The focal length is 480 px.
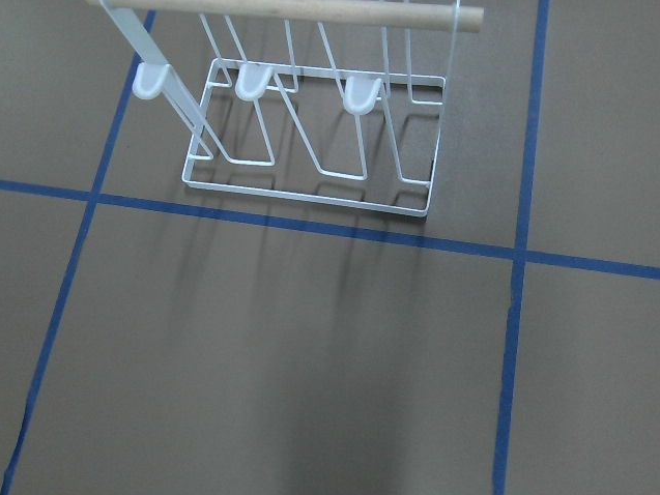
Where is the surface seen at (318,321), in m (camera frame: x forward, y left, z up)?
(0.412, 0.010, -0.064)

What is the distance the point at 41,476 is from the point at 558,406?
0.432 m

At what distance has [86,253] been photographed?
456 mm

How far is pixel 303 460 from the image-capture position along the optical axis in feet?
1.267

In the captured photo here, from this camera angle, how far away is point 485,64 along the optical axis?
448 millimetres

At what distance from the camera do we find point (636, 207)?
15.69 inches

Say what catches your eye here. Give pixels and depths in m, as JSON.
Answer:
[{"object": "rack", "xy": [308, 185], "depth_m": 0.441}]

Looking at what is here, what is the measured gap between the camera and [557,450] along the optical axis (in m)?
0.363

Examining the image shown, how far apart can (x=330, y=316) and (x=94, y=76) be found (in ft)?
1.173

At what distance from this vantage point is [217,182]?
45.3cm

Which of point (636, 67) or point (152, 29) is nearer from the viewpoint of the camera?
point (636, 67)

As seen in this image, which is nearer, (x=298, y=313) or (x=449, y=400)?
(x=449, y=400)

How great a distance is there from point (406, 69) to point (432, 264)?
0.191 meters

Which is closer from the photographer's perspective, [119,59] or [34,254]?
[34,254]

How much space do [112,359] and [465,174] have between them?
0.355 m

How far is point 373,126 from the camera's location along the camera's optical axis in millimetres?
447

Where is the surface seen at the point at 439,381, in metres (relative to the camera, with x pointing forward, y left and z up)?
(0.387, -0.089, -0.108)

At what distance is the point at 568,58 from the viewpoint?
43.9 centimetres
